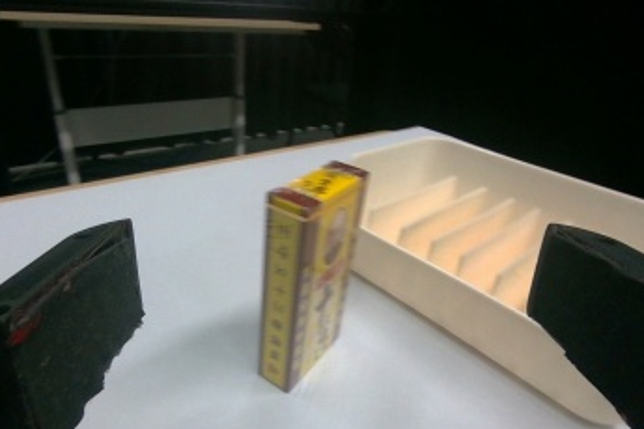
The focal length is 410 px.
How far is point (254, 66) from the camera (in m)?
2.475
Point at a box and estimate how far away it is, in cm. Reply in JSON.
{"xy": [314, 207], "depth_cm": 17.8}
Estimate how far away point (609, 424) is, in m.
0.215
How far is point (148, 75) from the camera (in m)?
1.926
